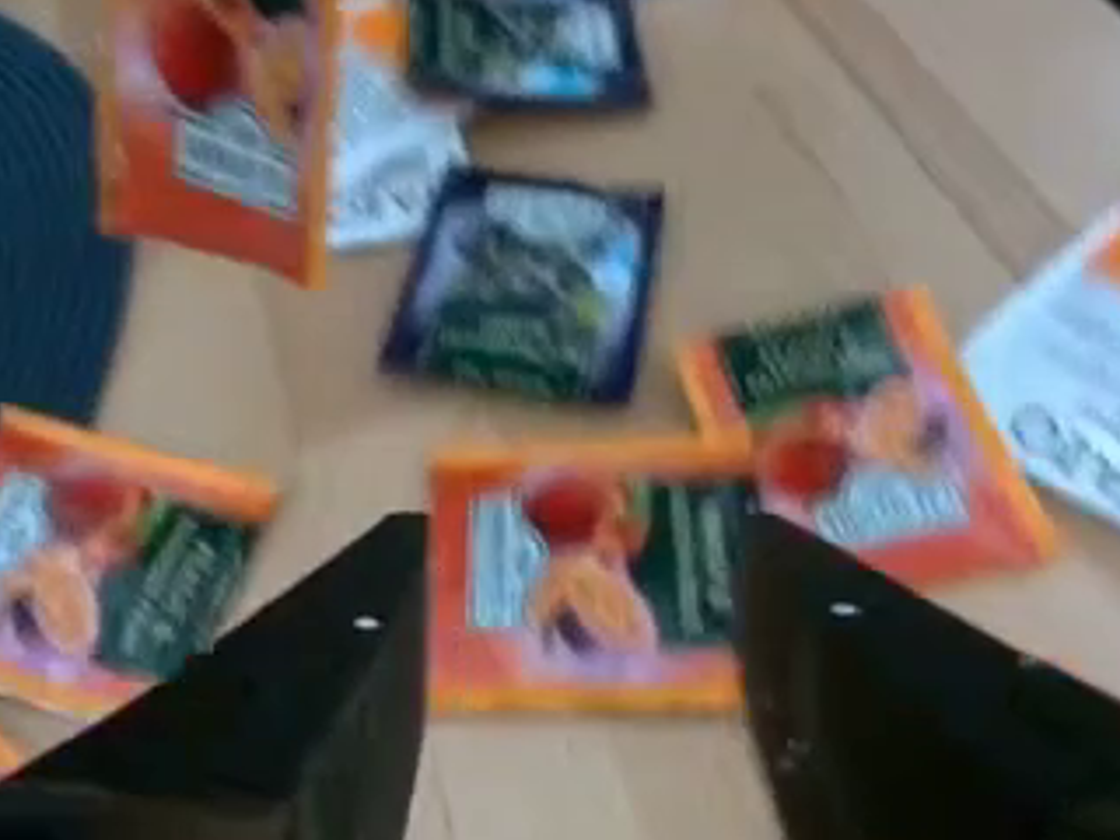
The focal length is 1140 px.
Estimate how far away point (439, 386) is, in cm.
28.9
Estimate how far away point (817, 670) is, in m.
0.083
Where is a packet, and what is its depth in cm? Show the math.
Position in the image: (57, 603)
Edges: (24, 697), (114, 439)
Size in the image = sqrt((114 - 24)^2 + (697 - 439)^2) = 273 px
Actual size: about 6.5 cm
Depth = focal length * actual size / size in the image = 1140 * 6.5 / 273 = 27.1 cm
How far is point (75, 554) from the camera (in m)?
0.264
